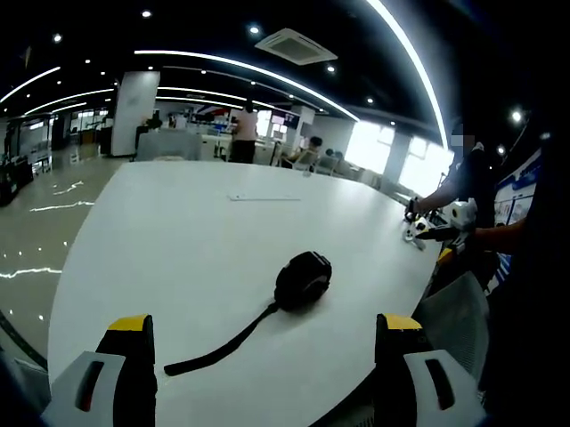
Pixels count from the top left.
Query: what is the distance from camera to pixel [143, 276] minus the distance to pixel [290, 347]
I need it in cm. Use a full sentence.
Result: Pixel [143, 276] is more remote from the camera than pixel [290, 347] by 3.3 centimetres.
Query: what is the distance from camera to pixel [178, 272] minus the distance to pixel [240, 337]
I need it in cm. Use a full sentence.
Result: Pixel [178, 272] is more remote from the camera than pixel [240, 337] by 7.0 centimetres.
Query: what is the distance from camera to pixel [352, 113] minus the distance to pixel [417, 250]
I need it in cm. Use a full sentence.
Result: Pixel [352, 113] is more remote from the camera than pixel [417, 250] by 432.3 centimetres.
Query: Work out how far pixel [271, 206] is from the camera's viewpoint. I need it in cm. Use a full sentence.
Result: Pixel [271, 206] has a depth from the camera of 63.6 centimetres.
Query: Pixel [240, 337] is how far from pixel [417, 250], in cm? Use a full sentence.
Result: Pixel [417, 250] and pixel [240, 337] are 76.5 centimetres apart.
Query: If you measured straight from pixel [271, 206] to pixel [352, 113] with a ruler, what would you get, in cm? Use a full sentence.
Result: Between pixel [271, 206] and pixel [352, 113], the distance is 610.4 centimetres.
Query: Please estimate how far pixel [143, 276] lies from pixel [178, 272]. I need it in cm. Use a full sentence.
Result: The distance of pixel [143, 276] from pixel [178, 272] is about 6.3 centimetres.
